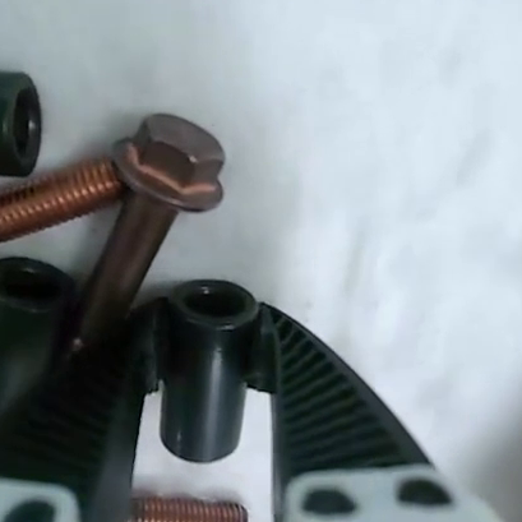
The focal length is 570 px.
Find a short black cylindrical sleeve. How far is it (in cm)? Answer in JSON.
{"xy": [206, 383], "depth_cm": 11.7}
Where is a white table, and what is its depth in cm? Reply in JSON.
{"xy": [416, 114], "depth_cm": 10.4}
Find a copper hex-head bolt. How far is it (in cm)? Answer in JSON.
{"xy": [149, 195], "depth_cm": 10.3}
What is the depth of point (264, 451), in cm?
14.5
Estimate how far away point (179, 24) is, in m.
0.10
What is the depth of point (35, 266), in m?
0.12
